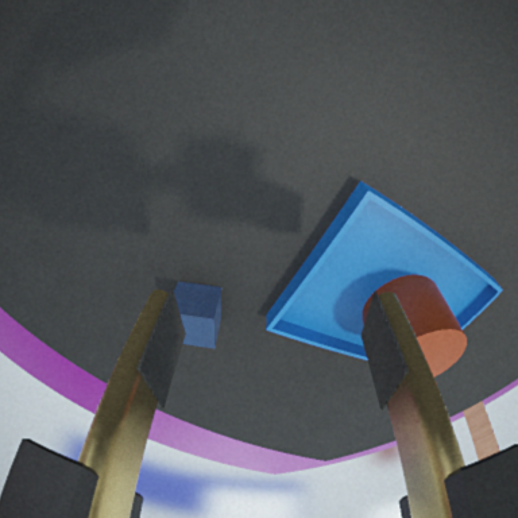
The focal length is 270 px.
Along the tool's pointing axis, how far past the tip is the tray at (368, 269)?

2.4 inches

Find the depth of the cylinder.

5.0 inches

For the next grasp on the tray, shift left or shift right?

right

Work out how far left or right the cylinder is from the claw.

3.2 inches right

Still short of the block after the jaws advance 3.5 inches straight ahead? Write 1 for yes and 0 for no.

0

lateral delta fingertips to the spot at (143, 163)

2.6 inches left

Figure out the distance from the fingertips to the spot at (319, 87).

3.8 inches

